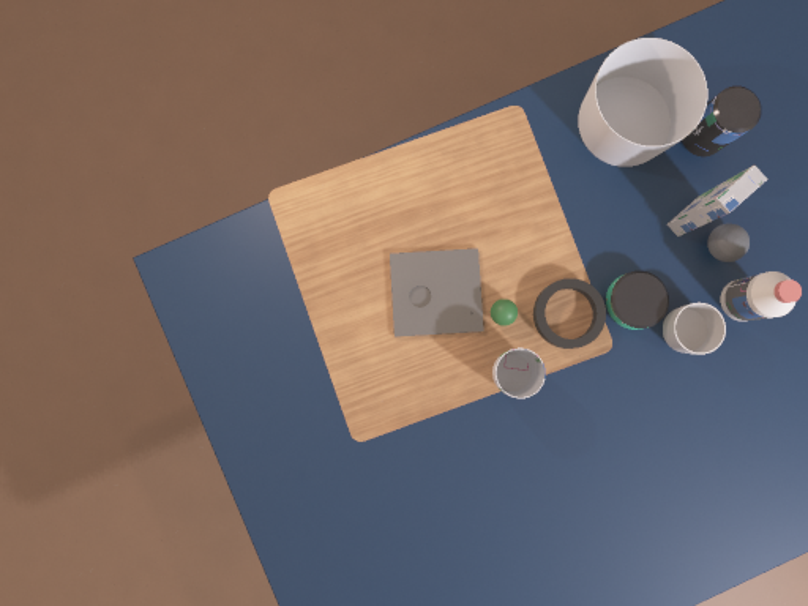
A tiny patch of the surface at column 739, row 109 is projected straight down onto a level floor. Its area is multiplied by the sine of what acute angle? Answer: 90°
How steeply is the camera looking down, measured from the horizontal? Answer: 85°
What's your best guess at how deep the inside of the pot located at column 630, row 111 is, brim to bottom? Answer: 12 cm
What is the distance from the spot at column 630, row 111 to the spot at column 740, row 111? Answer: 17 cm
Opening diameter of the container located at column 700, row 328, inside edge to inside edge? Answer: 7 cm
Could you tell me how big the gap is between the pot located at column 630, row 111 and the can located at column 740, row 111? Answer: 1 cm
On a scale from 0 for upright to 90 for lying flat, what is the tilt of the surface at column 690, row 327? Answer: 90°
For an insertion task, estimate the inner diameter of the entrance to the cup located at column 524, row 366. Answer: 7 cm
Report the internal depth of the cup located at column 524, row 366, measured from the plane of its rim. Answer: 7 cm
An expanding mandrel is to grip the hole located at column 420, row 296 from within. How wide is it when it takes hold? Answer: 3 cm
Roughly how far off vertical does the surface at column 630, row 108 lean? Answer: 90°
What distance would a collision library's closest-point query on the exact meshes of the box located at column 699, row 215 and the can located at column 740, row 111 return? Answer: 6 cm
